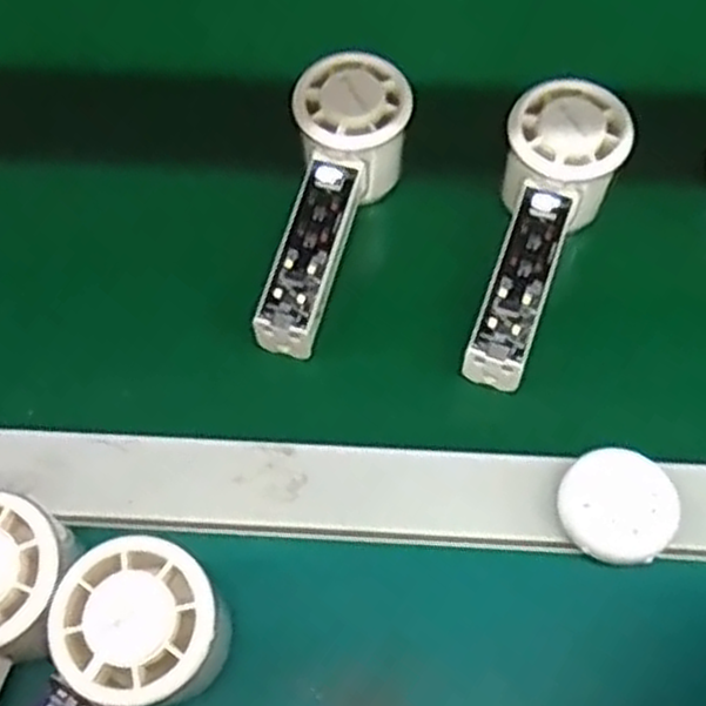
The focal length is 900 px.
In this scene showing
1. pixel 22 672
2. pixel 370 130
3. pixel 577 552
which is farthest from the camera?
pixel 370 130

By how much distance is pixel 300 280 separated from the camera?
421 mm

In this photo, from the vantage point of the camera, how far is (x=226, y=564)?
14.62 inches

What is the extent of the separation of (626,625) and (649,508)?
50 millimetres

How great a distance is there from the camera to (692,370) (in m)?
0.53

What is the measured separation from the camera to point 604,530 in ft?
1.23

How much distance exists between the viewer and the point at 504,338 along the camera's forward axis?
409 millimetres

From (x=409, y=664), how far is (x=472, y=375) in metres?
0.13

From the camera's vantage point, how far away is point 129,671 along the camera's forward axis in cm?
30.7

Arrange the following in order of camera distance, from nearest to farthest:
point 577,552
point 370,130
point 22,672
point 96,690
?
point 96,690, point 22,672, point 577,552, point 370,130

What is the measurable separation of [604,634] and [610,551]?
1.40 inches

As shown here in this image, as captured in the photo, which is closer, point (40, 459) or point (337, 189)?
point (40, 459)

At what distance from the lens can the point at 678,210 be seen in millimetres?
519

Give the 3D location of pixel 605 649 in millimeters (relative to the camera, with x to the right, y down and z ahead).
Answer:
(104, 122, 377)

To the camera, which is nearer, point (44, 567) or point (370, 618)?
point (44, 567)

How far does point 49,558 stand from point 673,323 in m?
0.37

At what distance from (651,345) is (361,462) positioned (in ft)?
0.72

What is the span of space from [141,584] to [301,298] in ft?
0.51

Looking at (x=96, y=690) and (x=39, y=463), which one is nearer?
(x=96, y=690)

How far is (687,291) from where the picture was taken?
1.719 feet

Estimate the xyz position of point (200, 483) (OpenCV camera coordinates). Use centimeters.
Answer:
(-6.8, 5.8, 39.8)

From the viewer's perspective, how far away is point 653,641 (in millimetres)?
377

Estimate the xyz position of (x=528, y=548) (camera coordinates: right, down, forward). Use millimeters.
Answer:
(75, 84, 391)
